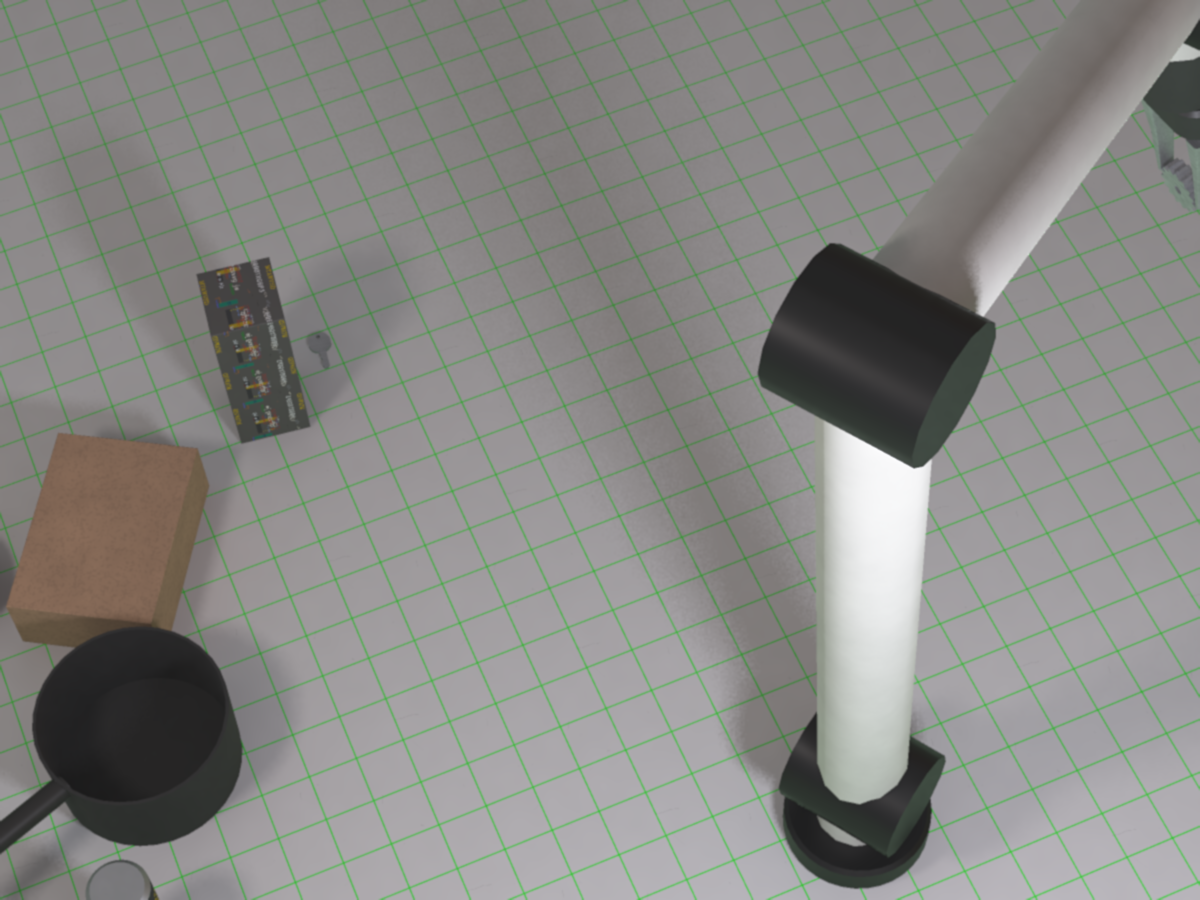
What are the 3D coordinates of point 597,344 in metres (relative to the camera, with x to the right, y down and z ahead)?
(-0.002, -0.103, 2.508)

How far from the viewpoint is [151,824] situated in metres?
2.208

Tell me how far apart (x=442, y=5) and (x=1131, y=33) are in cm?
117.0

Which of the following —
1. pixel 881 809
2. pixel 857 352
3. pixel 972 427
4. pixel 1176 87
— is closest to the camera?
pixel 857 352

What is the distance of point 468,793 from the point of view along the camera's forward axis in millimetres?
2265

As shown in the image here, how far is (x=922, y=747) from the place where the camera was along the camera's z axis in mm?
2132

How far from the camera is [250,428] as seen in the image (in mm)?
2442

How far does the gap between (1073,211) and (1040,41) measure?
222 mm

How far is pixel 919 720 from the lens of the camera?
2.289 m

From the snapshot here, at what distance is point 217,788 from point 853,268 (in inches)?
38.14

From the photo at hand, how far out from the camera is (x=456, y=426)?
246.4 centimetres

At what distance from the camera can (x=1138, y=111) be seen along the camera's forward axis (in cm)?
263.8

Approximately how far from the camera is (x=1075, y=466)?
7.940ft

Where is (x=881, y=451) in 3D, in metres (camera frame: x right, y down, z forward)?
(0.165, 0.001, 1.504)

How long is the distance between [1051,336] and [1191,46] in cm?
69.6

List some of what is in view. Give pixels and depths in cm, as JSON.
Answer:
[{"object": "box", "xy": [253, 349], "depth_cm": 233.6}]

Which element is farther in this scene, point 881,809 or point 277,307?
point 277,307

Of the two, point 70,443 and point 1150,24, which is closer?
point 1150,24
